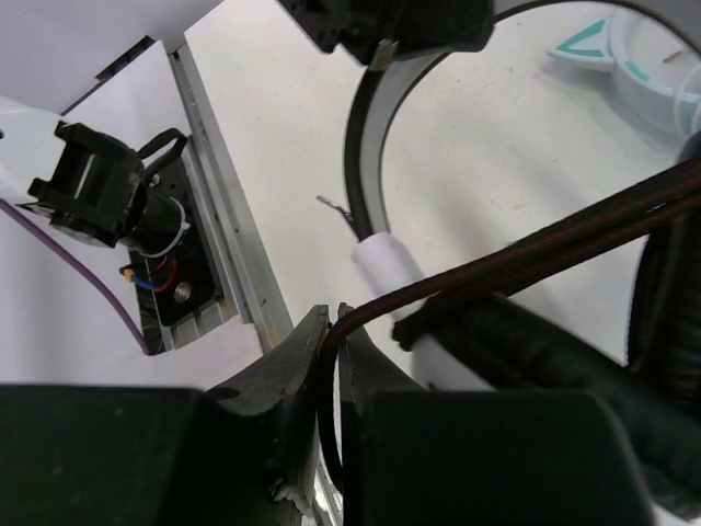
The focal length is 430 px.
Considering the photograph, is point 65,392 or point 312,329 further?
point 312,329

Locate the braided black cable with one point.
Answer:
(527, 259)

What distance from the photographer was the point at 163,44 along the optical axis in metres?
0.576

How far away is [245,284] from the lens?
41.0 centimetres

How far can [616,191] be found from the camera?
298mm

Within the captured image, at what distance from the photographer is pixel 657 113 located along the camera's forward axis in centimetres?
28.0

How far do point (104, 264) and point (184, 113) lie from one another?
0.200m

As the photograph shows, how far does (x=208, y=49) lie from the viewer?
52.8 cm

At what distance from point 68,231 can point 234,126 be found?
0.677 feet

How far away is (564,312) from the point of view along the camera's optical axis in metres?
0.289

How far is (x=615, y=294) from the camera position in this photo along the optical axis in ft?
0.920

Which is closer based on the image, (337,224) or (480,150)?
(480,150)

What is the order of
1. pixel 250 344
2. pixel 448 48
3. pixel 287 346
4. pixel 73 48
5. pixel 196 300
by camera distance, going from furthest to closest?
1. pixel 73 48
2. pixel 196 300
3. pixel 250 344
4. pixel 448 48
5. pixel 287 346

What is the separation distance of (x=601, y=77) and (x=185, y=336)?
0.419m

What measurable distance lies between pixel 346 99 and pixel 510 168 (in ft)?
0.581

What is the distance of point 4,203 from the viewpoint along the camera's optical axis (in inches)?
12.13

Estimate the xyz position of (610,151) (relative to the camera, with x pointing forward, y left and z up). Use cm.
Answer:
(30.8, -18.8, 8.5)

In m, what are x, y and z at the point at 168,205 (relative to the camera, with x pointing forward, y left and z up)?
(0.416, 0.178, 0.062)
